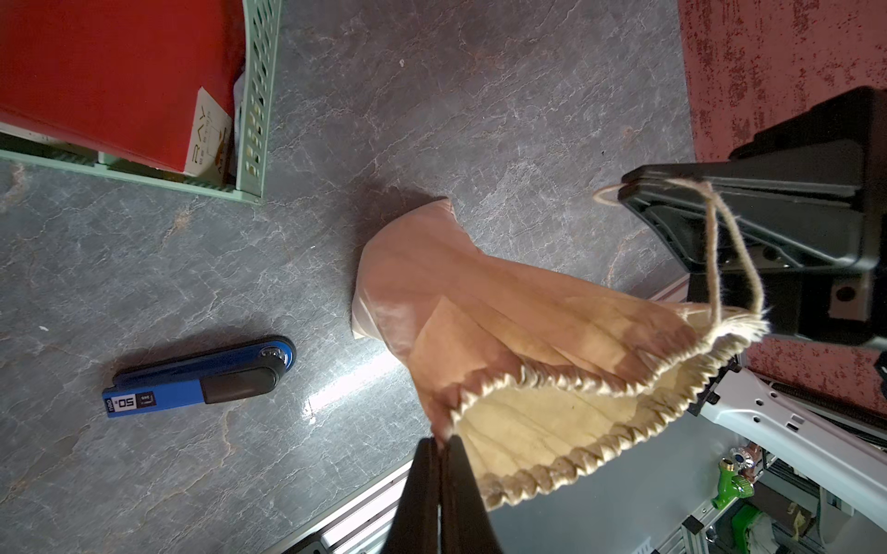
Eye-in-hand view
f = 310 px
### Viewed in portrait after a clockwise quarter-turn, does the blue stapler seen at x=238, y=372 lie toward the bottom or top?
top

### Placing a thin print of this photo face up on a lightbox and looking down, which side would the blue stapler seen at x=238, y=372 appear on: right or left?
left

